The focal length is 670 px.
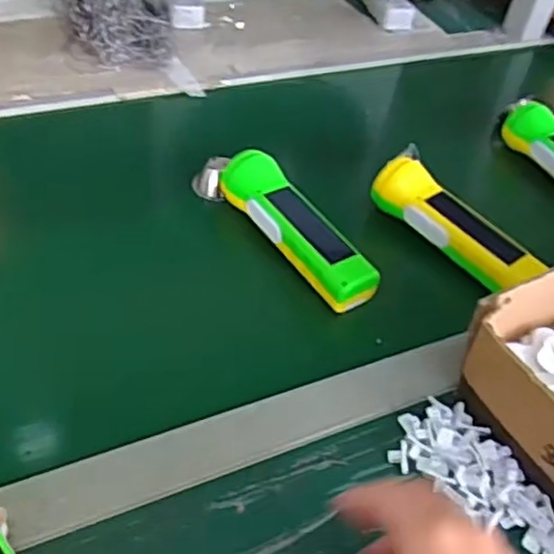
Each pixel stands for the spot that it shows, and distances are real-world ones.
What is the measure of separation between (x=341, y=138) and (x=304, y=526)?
2.482ft

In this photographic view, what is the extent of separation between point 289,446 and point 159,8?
62.5cm

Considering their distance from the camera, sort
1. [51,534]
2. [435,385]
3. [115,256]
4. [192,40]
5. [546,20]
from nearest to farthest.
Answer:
[51,534] → [435,385] → [192,40] → [546,20] → [115,256]

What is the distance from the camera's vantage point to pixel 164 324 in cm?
107.5

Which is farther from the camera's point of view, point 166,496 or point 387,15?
point 387,15

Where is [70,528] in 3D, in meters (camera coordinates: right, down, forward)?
(-0.119, 0.145, 0.385)

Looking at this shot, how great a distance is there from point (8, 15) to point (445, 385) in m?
0.66

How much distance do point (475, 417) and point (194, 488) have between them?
195mm

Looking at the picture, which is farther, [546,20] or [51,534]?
[546,20]

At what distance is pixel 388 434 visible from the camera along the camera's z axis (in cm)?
44.6

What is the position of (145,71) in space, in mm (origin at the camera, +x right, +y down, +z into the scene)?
(-145, -226, 740)

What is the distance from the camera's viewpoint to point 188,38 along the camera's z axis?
83.4 centimetres

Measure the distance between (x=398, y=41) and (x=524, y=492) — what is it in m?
0.66

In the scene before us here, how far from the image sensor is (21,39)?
0.75m

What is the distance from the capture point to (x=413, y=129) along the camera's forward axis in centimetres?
105.9

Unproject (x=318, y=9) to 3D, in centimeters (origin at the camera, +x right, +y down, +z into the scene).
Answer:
(5.9, -37.7, 95.2)

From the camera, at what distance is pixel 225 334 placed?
1.07 meters

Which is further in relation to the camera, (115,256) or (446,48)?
(115,256)

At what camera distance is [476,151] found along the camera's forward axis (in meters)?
1.04

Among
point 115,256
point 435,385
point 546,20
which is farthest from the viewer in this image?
point 115,256

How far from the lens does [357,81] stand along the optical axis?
3.266 feet

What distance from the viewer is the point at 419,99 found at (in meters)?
1.03

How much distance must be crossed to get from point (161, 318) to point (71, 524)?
2.277 ft
